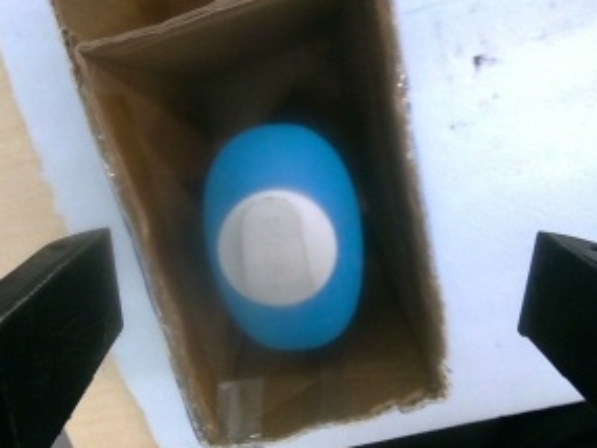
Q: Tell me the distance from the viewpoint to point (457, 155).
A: Point (457, 155) sits 30.4 cm from the camera.
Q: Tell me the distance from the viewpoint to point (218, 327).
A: Point (218, 327) sits 20.2 cm from the camera.
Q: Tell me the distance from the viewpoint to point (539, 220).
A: Point (539, 220) sits 31.2 cm from the camera.
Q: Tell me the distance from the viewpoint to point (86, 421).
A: Point (86, 421) sits 38.5 cm from the camera.
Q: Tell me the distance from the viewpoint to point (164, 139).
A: Point (164, 139) sits 20.2 cm from the camera.
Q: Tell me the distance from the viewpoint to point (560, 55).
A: Point (560, 55) sits 29.0 cm from the camera.
